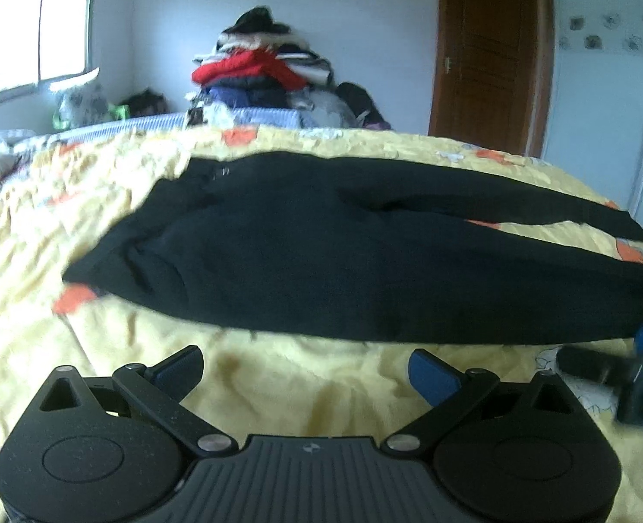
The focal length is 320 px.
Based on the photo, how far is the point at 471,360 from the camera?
16.3cm

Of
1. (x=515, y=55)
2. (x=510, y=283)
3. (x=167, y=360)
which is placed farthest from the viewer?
(x=515, y=55)

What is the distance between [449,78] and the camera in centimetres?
204.7

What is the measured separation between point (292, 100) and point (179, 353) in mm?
2073

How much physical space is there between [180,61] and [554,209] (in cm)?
291.5

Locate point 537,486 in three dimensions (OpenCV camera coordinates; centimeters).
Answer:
(4.1, 4.1, 3.8)

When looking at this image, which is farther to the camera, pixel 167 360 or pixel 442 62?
pixel 442 62

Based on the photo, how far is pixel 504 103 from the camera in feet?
6.73

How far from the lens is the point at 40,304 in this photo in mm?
176

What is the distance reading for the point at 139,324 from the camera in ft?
0.57

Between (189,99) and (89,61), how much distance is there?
1219 millimetres

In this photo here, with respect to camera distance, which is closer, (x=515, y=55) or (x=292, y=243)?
(x=292, y=243)

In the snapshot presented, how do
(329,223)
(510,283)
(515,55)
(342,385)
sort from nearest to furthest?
1. (342,385)
2. (510,283)
3. (329,223)
4. (515,55)

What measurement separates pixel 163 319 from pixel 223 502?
0.16 metres

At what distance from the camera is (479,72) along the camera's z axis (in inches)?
77.46

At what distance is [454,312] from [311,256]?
4.18 inches

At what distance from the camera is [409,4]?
1810 mm

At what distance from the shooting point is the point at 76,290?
0.636 feet

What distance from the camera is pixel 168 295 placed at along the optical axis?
192mm

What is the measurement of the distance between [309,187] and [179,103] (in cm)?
277.0

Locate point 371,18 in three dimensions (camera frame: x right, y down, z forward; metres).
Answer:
(0.393, -1.857, 1.919)

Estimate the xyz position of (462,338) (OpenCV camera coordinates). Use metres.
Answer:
(0.083, 0.045, 0.172)

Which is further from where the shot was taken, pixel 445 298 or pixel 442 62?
pixel 442 62
